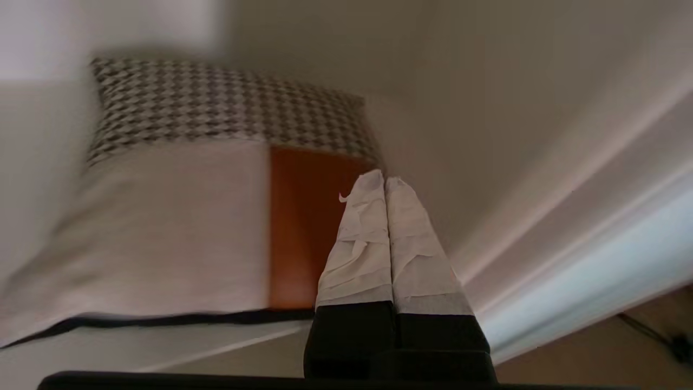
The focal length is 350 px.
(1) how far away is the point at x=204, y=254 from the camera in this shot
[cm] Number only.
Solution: 35.4
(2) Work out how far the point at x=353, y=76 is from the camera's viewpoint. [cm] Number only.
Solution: 72.1
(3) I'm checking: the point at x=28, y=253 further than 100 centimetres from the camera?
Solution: no
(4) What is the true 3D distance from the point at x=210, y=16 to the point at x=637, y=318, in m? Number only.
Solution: 1.589
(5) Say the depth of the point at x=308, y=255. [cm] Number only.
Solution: 39.7
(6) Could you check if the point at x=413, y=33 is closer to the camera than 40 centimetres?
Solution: no
